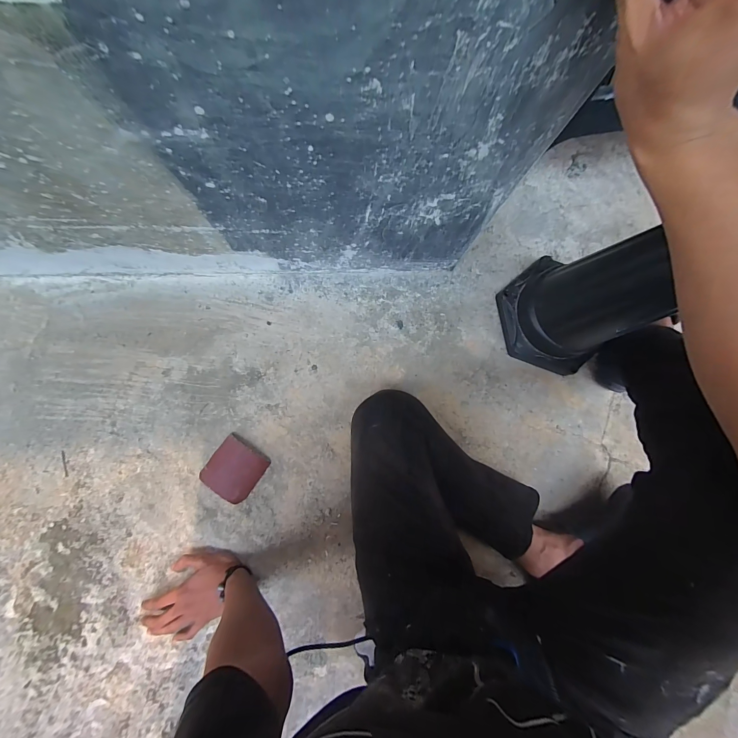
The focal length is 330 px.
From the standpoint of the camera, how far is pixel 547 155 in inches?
29.28

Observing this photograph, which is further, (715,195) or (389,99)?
(389,99)

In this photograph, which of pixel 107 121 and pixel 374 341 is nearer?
pixel 107 121

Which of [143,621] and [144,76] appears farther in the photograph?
[143,621]

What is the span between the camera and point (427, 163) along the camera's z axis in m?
0.37

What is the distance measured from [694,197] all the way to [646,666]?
1.384ft

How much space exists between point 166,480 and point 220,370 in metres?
0.22

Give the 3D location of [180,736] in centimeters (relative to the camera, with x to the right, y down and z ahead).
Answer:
(-13.5, 26.3, 23.4)

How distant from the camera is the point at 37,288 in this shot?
24.70 inches

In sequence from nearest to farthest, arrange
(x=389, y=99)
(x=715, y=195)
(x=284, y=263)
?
(x=715, y=195) → (x=389, y=99) → (x=284, y=263)

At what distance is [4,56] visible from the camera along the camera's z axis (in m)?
0.24

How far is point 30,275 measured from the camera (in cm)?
60.8

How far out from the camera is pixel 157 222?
470 millimetres

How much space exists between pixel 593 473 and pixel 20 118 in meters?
0.97

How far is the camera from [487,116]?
309mm

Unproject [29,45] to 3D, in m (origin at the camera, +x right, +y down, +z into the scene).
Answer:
(-0.241, -0.230, 0.232)

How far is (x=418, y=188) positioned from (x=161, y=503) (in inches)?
26.85

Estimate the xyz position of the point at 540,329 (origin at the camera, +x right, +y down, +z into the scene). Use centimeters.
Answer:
(32.9, -7.6, 62.6)

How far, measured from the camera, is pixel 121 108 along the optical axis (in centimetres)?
28.4

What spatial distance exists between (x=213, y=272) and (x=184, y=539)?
0.51m

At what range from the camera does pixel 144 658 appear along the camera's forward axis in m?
0.57

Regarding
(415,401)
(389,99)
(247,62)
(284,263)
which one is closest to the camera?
(247,62)

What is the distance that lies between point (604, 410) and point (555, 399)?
0.11 m
